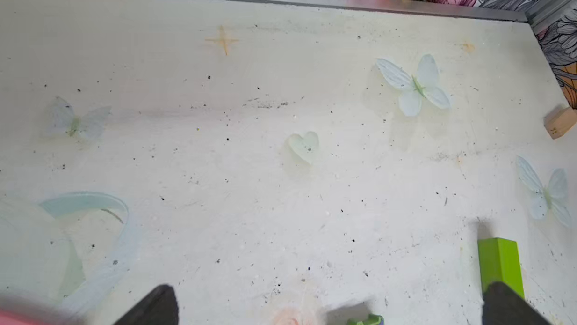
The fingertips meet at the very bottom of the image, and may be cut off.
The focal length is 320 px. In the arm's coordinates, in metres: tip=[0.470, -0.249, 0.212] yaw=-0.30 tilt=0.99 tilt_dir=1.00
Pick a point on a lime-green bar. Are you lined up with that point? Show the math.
Lime-green bar: at (499, 264)
Where the gripper would land, going straight down: (236, 300)
Offset right in the image ≈ 0.266 m
Offset up in the image ≈ 0.030 m
Image right, in the arm's axes = (cos(yaw), sin(yaw)) = (cos(-0.30), sin(-0.30)) = (0.955, -0.296)
Image up, in the arm's axes = (-sin(yaw), cos(yaw)) = (0.296, 0.955)
Move = offset right · image right + offset up · image up = 0.266 · (0.955, -0.296) + 0.030 · (0.296, 0.955) = (0.263, -0.050) m
New position = tip + move = (0.470, -0.249) + (0.263, -0.050) = (0.733, -0.299) m
Distance to move = √(0.263² + (-0.050)²) = 0.268 m
Lined up (within 0.02 m)? 0.268 ≥ 0.02, so no
